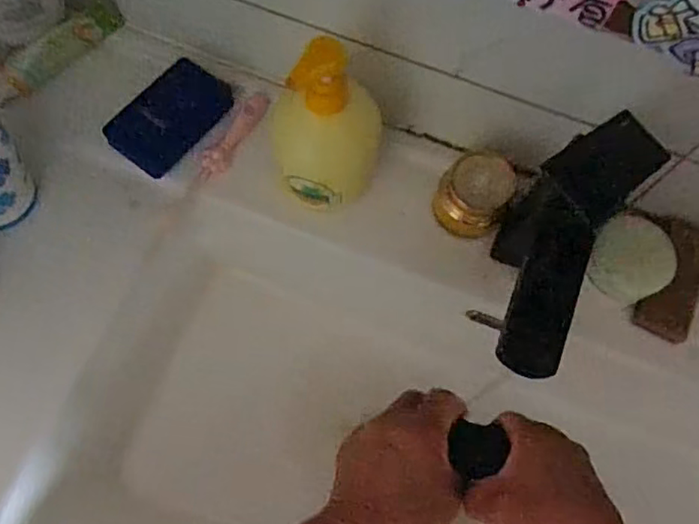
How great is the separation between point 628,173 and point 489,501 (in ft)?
0.751

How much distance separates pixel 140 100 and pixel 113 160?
62mm

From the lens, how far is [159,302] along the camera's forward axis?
1.766ft

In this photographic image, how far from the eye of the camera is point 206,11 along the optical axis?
0.506 meters

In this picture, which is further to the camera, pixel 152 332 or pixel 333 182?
pixel 152 332

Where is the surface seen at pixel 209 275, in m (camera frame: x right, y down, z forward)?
(-0.132, 0.013, 0.564)

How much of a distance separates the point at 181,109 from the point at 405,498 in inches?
14.51

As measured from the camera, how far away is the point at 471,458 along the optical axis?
15.95 inches

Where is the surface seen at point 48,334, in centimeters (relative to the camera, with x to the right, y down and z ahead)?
(-24.2, 5.8, 48.3)

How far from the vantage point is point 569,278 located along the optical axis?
390 millimetres

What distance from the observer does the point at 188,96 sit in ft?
1.755

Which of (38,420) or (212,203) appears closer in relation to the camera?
(38,420)

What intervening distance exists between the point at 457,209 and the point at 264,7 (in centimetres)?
22.7

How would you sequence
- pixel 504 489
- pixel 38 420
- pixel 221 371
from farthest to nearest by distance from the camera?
1. pixel 221 371
2. pixel 38 420
3. pixel 504 489

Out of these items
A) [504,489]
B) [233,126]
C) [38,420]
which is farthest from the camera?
[233,126]

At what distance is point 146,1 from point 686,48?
45.1 centimetres

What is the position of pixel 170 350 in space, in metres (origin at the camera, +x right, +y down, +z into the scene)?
(-0.167, 0.082, 0.560)

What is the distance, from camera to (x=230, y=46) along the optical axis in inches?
20.27

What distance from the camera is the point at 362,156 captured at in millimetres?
484

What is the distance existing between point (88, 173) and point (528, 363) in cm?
37.6

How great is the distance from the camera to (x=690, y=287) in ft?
1.625

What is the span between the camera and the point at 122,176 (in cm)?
50.4

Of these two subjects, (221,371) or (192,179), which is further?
(221,371)
